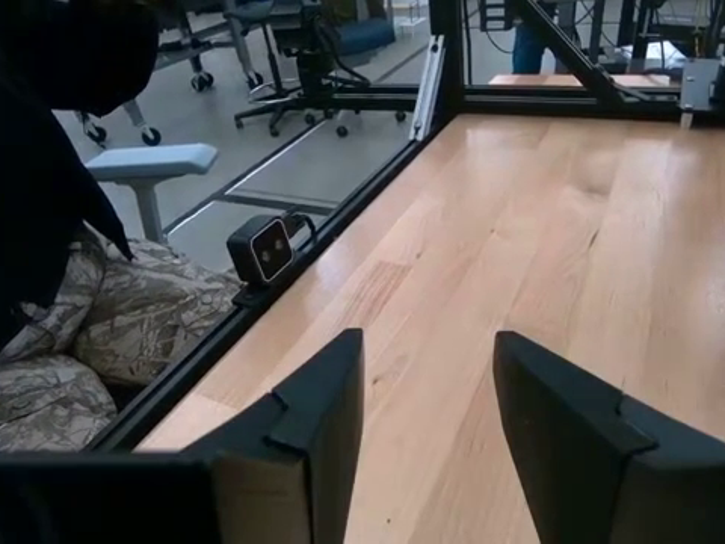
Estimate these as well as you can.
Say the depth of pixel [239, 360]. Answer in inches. 14
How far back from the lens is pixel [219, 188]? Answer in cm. 261
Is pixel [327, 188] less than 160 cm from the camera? no
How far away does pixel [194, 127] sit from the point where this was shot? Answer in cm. 347
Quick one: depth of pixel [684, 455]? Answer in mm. 56
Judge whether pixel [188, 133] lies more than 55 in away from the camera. yes
